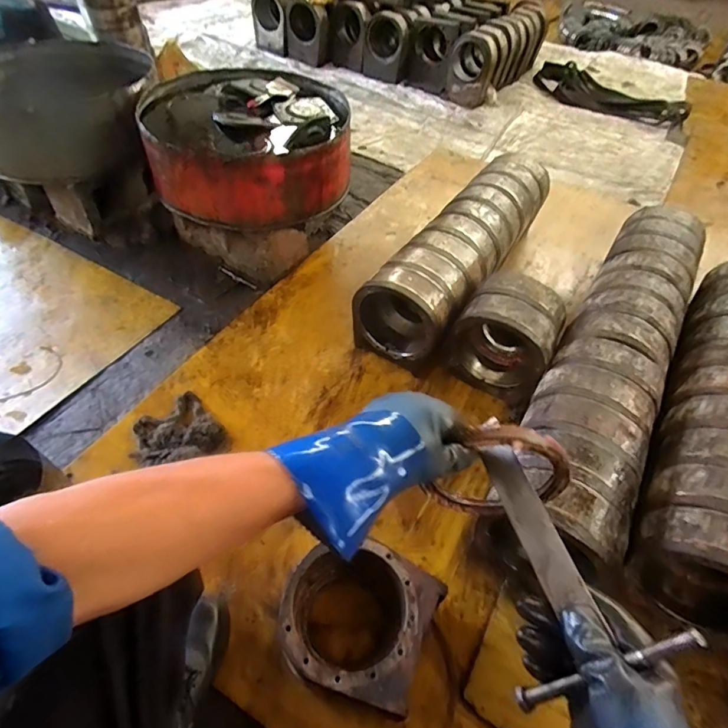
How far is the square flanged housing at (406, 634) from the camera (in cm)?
79.9
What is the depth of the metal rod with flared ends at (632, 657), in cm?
35.4
